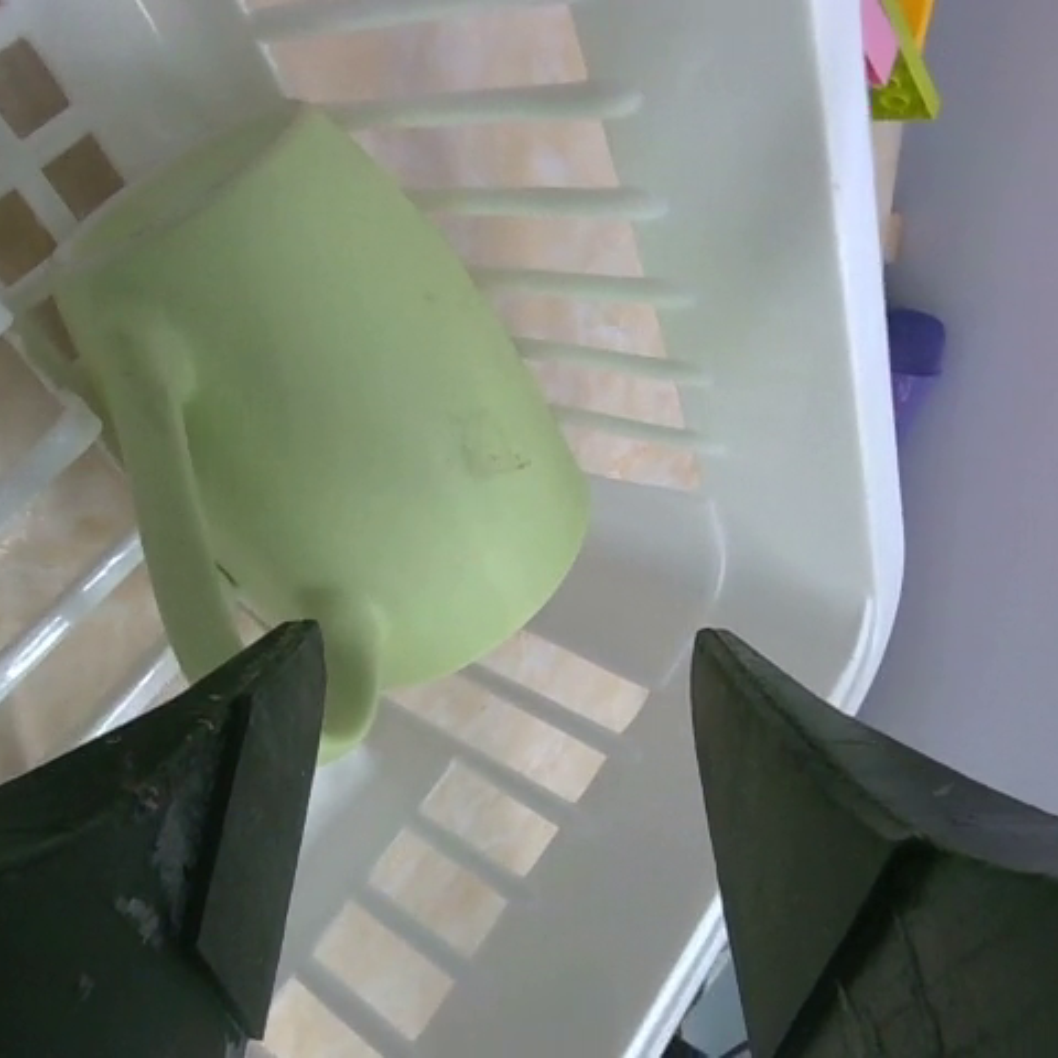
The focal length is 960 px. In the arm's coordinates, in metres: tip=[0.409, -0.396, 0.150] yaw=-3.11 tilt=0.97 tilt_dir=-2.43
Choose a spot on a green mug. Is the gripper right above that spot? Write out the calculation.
Green mug: at (358, 483)
Where the gripper would land: (300, 574)
Offset right in the picture ≈ 0.008 m
Offset up in the picture ≈ 0.018 m
Picture right, in the arm's axes = (cos(yaw), sin(yaw)) = (cos(-3.11), sin(-3.11)) = (-1.000, -0.032)
Picture up, in the arm's axes = (-sin(yaw), cos(yaw)) = (0.032, -1.000)
Move = offset right × picture right + offset up × picture up = 0.008 × (-1.000, -0.032) + 0.018 × (0.032, -1.000) = (-0.007, -0.018) m
Target = tip + move = (0.409, -0.396) + (-0.007, -0.018) = (0.402, -0.414) m
Distance to move = √((-0.007)² + (-0.018)²) = 0.019 m
Lined up (within 0.02 m)? 0.019 < 0.02, so yes
